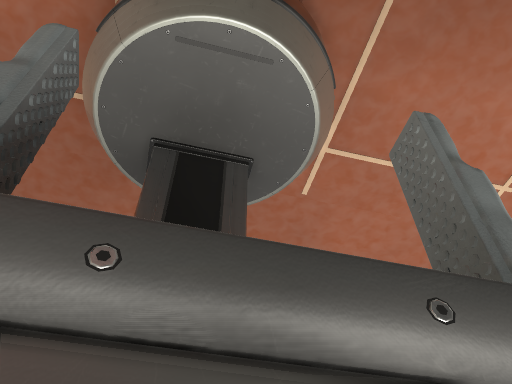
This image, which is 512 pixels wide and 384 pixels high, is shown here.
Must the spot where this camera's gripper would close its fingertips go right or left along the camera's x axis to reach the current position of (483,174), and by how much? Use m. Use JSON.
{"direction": "right", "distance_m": 0.069}

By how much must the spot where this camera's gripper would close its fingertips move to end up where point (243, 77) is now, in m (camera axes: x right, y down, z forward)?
(-0.022, -0.192, 0.715)

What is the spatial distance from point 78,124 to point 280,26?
68.7cm

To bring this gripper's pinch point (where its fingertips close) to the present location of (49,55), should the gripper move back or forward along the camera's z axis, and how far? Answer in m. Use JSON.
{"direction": "back", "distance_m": 0.031}

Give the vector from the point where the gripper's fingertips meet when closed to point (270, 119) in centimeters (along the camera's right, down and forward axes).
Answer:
(3.3, -12.0, 77.8)

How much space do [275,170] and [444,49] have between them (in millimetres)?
524

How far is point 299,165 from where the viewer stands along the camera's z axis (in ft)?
3.307

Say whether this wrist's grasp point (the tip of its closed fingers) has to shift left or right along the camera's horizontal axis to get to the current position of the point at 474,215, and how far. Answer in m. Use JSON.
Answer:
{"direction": "right", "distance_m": 0.058}

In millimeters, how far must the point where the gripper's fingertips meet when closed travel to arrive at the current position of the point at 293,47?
736

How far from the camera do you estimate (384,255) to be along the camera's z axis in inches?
63.06

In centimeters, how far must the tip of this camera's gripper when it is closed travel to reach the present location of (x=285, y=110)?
77.9

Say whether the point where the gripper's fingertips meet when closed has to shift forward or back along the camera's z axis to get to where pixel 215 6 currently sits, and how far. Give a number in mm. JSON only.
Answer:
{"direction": "forward", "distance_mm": 646}

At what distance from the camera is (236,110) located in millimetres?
913

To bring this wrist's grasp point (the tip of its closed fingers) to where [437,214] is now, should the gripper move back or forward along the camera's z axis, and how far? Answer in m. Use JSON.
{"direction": "back", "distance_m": 0.023}

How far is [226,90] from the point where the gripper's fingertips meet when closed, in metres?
0.756

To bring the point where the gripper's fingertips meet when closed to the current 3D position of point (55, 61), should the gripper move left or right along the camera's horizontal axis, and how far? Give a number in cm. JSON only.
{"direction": "left", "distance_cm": 5.2}

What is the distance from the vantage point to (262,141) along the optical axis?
0.964 m

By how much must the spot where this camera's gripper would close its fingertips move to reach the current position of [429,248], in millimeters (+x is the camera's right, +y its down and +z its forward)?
(52, 48, -22)

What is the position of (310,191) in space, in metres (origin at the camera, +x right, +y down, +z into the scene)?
(0.173, -0.002, 1.398)

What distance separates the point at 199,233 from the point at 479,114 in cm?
132.4
